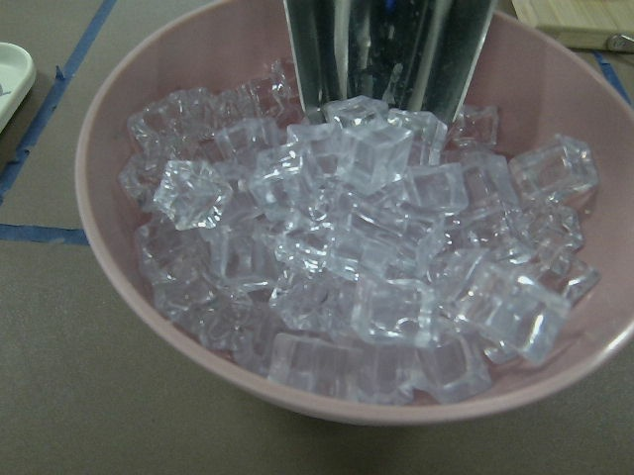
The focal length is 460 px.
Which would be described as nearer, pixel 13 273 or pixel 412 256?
pixel 412 256

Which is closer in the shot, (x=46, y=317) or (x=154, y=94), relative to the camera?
(x=154, y=94)

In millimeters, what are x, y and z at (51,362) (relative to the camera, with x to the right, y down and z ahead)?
(-121, 56, 209)

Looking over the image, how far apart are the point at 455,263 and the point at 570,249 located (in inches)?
2.03

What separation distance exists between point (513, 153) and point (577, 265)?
0.073 m

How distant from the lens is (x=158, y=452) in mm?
191

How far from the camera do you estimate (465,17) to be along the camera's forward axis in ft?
0.612

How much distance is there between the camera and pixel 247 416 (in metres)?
0.200

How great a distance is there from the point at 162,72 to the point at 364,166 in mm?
93

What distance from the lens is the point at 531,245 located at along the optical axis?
190 mm

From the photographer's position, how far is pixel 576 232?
7.44 inches

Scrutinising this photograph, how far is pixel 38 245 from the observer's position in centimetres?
24.3

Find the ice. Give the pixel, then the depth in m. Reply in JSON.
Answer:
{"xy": [368, 257], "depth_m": 0.176}

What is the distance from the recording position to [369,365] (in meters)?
0.156

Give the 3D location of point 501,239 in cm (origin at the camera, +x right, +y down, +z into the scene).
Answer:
(7.6, 0.0, 19.1)

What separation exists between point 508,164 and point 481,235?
0.136ft

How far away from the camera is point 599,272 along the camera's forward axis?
0.171m
